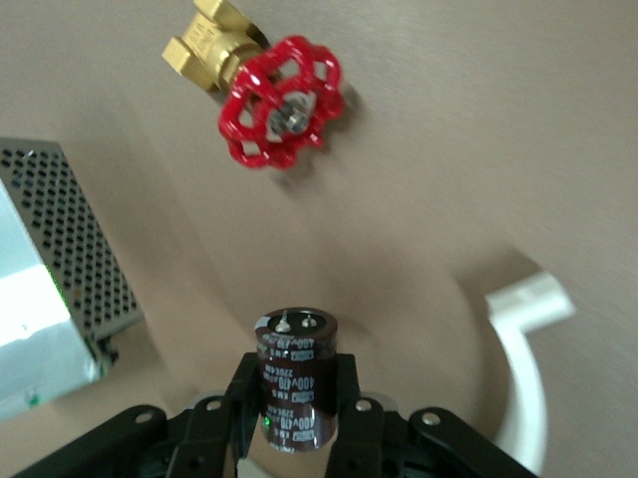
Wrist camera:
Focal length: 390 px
The distance from the camera to the red valve near 283,103 is 0.13 m.
By my estimate, the point at 378,293 is 0.17 m from the camera.
The distance from the point at 468,338 to the red valve near 283,103 is 0.12 m.
Seen from the camera, the point at 468,338 lies at a depth of 0.16 m.
The distance from the camera to the point at 609,230 comes out to 0.14 m.
The distance between the lens and the point at 349,307 is 0.18 m.
The distance from the camera to the point at 54,275 is 0.18 m.
From where the picture was taken, the point at 118,170 is about 0.20 m away.
